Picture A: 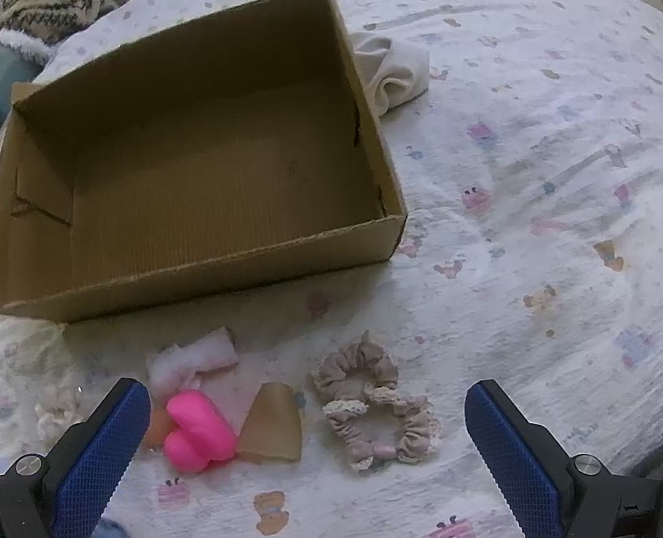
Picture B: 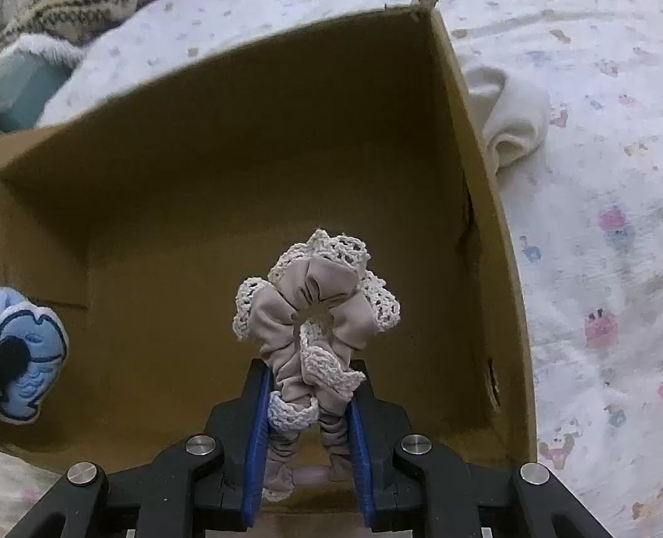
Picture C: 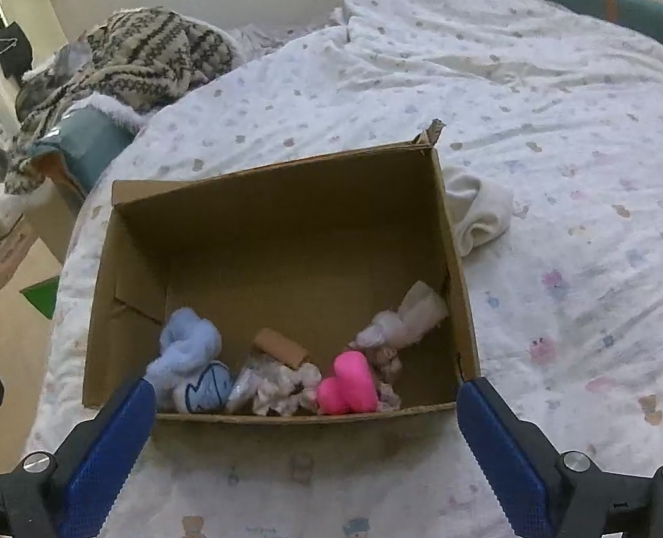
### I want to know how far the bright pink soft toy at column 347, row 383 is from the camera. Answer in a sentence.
The camera is separated from the bright pink soft toy at column 347, row 383 by 25.0 cm.

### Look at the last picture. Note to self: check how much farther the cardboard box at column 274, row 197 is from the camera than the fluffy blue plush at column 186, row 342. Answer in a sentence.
Compared with the fluffy blue plush at column 186, row 342, the cardboard box at column 274, row 197 is farther from the lens by 4.2 cm.

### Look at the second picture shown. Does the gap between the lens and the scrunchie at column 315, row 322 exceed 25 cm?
No

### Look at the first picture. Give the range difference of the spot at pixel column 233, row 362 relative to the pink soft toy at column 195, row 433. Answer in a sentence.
The depth offset of the spot at pixel column 233, row 362 relative to the pink soft toy at column 195, row 433 is 4.8 cm.

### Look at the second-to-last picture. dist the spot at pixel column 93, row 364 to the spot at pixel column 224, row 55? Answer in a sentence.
The Euclidean distance from the spot at pixel column 93, row 364 to the spot at pixel column 224, row 55 measures 24.0 cm.

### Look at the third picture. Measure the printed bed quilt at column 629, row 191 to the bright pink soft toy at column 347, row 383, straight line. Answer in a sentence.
Measured point to point, the printed bed quilt at column 629, row 191 and the bright pink soft toy at column 347, row 383 are 42.4 cm apart.

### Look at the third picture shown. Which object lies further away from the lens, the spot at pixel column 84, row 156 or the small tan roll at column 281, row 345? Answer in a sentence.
Of the spot at pixel column 84, row 156 and the small tan roll at column 281, row 345, the more distant from the viewpoint is the spot at pixel column 84, row 156.

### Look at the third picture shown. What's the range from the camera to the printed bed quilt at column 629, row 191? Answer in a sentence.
The distance from the camera to the printed bed quilt at column 629, row 191 is 37.8 cm.

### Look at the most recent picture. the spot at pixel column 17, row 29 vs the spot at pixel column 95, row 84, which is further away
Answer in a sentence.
Depth comparison of the spot at pixel column 17, row 29 and the spot at pixel column 95, row 84: the farther is the spot at pixel column 17, row 29.

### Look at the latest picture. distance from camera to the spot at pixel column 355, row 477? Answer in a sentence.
Measured from the camera, the spot at pixel column 355, row 477 is 25.4 cm away.

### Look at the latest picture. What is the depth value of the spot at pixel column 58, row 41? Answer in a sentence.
The z-distance from the camera to the spot at pixel column 58, row 41 is 233.2 cm.

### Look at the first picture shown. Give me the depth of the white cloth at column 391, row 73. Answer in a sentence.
The distance from the camera to the white cloth at column 391, row 73 comes out to 31.6 cm.

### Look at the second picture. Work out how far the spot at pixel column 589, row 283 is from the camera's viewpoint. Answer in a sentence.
The distance from the camera to the spot at pixel column 589, row 283 is 20.2 cm.

